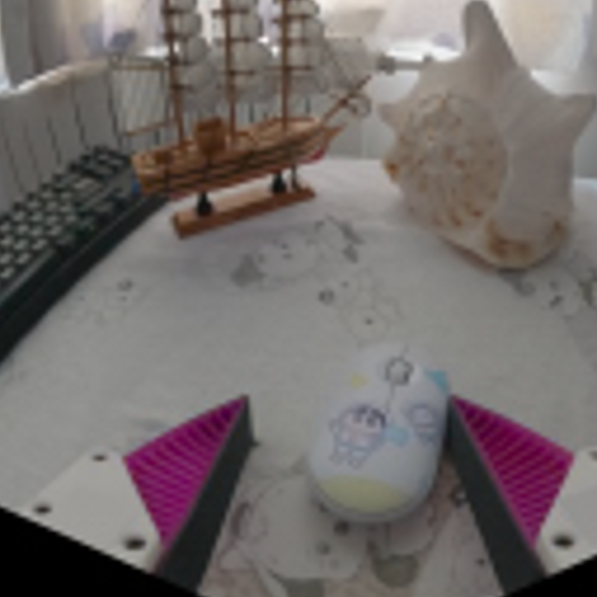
I need the actual distance from the spot at pixel column 495, row 326 to the spot at pixel column 303, row 510, not the on-screen one.
Answer: Around 6.6 inches.
Need depth of the spot at pixel column 303, row 510 from the camera.
Answer: Around 7.0 inches.
Can you tell how far the spot at pixel column 148, row 303 is from the camera?
Answer: Around 11.3 inches.
